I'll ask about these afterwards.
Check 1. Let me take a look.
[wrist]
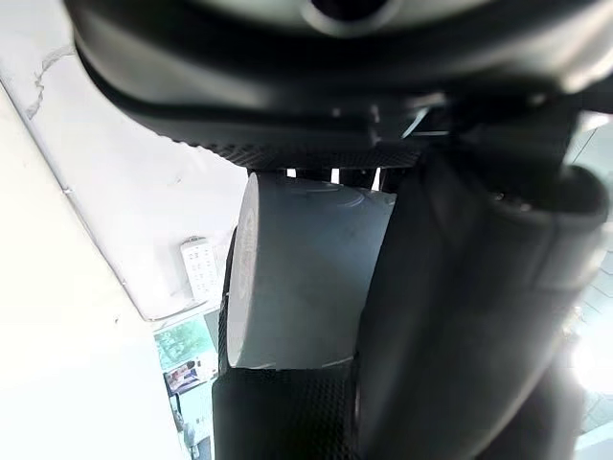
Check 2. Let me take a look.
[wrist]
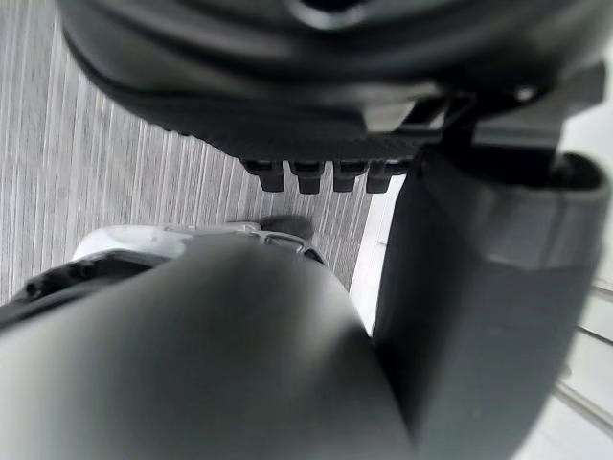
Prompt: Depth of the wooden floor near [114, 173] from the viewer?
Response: Approximately 56 cm.

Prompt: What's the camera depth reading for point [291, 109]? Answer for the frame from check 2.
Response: 4 cm.

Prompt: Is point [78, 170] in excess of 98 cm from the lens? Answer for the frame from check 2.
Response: no

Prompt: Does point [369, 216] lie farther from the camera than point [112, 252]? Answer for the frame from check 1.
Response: no

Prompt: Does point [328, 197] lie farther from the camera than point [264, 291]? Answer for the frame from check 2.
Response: yes

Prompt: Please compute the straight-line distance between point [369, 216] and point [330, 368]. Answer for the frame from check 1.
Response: Just about 5 cm.

